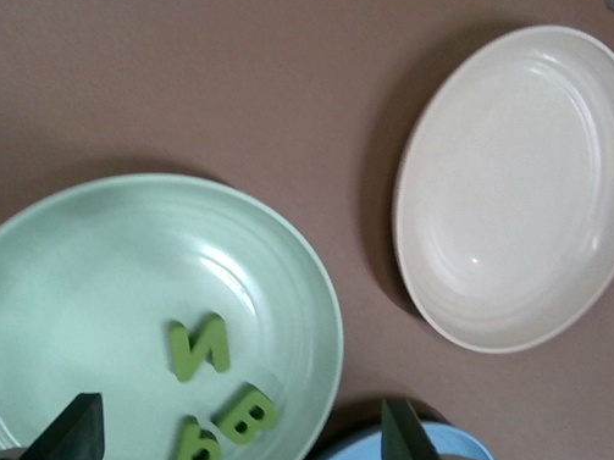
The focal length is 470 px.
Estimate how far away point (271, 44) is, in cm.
23.8
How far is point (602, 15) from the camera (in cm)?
30.6
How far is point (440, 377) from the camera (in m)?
0.328
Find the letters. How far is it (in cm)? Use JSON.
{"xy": [239, 437], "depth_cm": 26.7}
